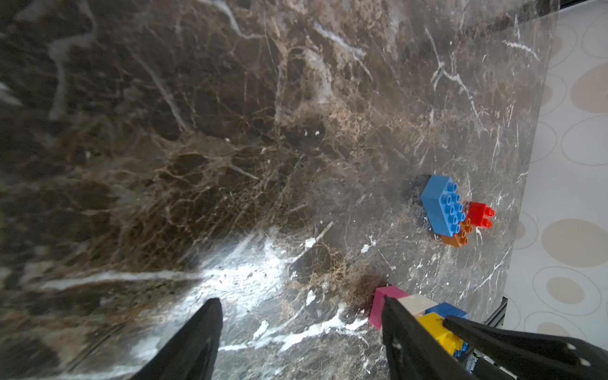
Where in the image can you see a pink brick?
(378, 306)

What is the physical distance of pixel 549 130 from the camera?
53.5 centimetres

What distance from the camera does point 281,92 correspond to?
121 mm

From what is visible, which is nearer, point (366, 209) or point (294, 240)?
point (294, 240)

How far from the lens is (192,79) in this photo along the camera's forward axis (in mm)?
96

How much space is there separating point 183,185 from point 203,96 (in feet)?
0.131

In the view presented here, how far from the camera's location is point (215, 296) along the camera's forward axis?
0.375 ft

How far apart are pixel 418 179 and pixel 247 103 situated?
0.626 ft

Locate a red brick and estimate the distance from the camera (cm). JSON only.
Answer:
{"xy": [479, 213], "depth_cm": 30.8}

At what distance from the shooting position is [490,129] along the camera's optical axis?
330 mm

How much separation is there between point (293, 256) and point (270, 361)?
0.067 m

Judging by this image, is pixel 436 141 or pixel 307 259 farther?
pixel 436 141

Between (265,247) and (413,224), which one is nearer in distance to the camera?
(265,247)

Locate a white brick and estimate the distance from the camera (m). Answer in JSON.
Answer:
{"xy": [417, 300], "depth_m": 0.193}

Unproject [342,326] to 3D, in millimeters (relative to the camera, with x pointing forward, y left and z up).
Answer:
(181, -35, -109)

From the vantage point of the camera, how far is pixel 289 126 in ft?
0.417

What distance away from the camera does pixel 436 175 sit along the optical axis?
9.64 inches

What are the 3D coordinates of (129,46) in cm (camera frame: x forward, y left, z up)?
(8.2, 6.6, 5.2)

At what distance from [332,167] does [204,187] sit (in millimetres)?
85

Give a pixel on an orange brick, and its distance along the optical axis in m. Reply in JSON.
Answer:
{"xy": [458, 237], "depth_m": 0.258}

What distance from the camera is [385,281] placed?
212mm

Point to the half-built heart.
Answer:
[437, 329]
